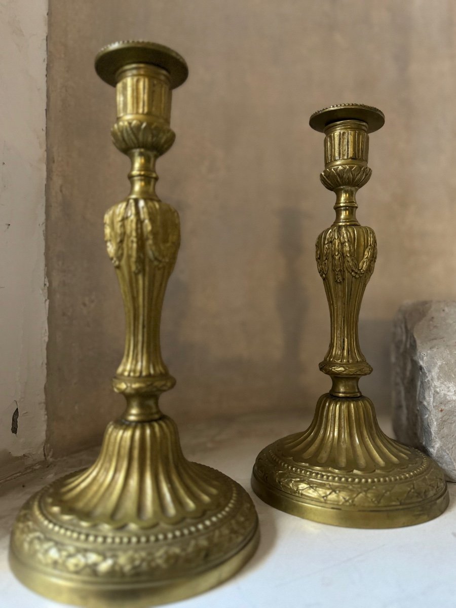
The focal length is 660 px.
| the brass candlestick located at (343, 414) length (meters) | 0.276 |
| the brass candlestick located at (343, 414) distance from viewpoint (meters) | 0.439 |
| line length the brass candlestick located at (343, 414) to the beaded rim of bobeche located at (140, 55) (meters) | 0.254 |
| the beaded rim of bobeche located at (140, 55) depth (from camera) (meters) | 0.352 |
